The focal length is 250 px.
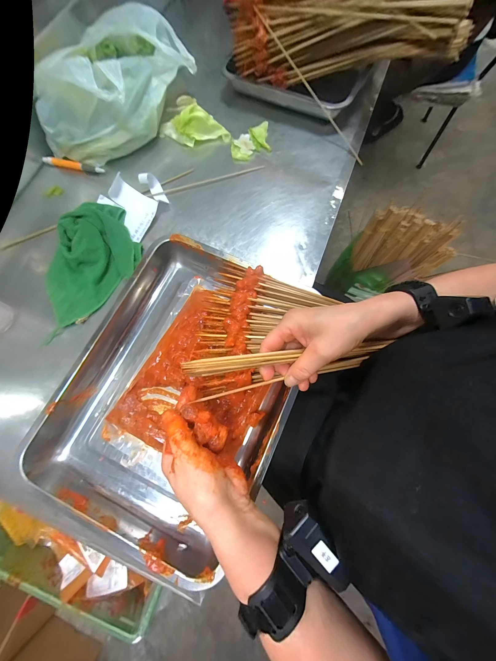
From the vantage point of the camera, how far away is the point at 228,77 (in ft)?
1.774

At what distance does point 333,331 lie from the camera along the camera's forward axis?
0.237m

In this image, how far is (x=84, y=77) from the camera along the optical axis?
1.248ft

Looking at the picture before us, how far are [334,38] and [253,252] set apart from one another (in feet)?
1.400

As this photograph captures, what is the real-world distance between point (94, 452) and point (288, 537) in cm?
28.7

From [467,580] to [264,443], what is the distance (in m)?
0.211

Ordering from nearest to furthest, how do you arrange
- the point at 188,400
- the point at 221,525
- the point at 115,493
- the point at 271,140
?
the point at 221,525 < the point at 188,400 < the point at 115,493 < the point at 271,140

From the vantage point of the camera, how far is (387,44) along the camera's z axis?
45.8cm

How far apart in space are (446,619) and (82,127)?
0.733 metres

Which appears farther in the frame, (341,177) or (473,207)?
(473,207)

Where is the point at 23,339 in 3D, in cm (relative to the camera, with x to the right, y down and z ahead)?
(-37.2, 1.5, 40.7)

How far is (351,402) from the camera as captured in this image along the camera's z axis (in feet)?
0.909

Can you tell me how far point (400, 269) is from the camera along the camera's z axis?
0.784m

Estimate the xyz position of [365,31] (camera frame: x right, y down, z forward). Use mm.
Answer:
(211, -537, 441)

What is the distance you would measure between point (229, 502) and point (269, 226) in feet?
1.361

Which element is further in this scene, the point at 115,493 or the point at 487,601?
the point at 115,493

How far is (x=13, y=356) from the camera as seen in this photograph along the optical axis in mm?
398

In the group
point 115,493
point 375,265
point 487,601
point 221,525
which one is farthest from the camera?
point 375,265

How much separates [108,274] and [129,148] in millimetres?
287

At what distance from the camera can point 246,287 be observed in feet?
1.109

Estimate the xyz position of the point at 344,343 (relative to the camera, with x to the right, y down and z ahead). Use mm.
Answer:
(93, 13, 235)

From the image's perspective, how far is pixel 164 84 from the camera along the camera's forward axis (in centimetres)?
48.4

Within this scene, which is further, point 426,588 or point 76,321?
point 76,321
